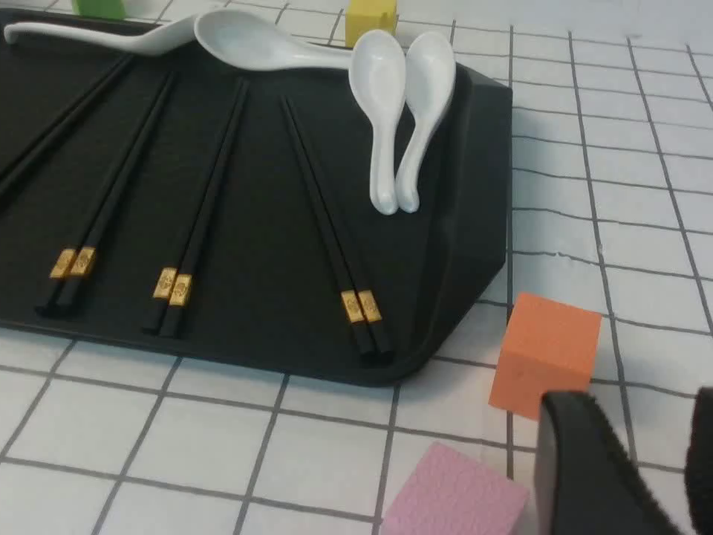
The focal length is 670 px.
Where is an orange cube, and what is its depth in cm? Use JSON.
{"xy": [542, 354], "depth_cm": 26.3}
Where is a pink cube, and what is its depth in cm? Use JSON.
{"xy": [453, 493], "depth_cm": 23.5}
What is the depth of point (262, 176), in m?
0.410
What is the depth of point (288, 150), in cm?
43.2
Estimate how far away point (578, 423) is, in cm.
9.9
